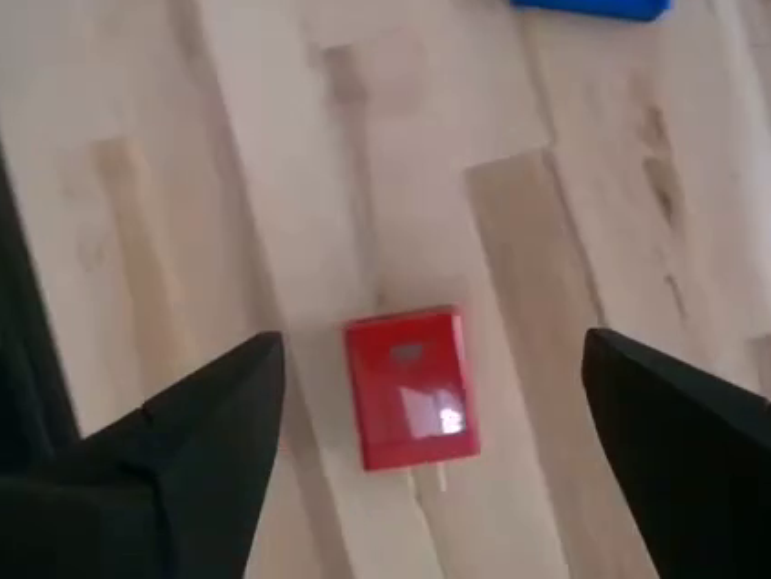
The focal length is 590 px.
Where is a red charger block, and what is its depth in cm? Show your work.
Position in the image: (404, 347)
Endpoints: (400, 315), (422, 463)
Span in pixels = sqrt((422 - 400)**2 + (463 - 315)**2) = 150 px
True span ~ 5.6 cm
Depth = focal length * true span / span in pixels = 590 * 5.6 / 150 = 22.0 cm
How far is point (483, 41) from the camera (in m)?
0.247
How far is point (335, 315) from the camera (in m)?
0.247
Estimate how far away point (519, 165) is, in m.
0.248
